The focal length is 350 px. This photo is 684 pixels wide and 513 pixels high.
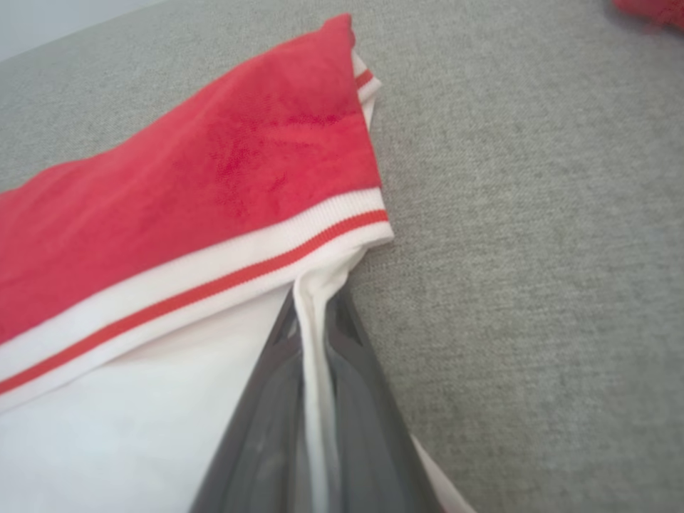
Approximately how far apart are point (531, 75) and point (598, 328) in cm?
9.0

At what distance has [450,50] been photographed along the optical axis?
5.55 inches

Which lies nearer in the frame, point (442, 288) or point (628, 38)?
point (442, 288)

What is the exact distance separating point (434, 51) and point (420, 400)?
0.130 meters

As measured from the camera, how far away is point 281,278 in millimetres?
98

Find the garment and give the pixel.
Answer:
(158, 236)

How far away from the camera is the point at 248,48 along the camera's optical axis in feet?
0.580

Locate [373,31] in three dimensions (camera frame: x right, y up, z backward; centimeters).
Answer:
(1.4, 9.8, -15.9)

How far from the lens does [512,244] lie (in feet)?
0.313

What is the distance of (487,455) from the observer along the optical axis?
0.074 meters

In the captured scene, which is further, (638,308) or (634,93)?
(634,93)

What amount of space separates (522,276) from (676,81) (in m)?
0.087

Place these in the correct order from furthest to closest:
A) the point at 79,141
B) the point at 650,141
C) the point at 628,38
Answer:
the point at 79,141, the point at 628,38, the point at 650,141

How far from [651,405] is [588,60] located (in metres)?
0.113

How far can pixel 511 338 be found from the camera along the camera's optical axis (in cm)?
8.4

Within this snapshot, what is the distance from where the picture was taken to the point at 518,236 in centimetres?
9.6

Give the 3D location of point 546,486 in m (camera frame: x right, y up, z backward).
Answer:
(0.043, -0.048, -0.069)

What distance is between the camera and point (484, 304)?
89 millimetres
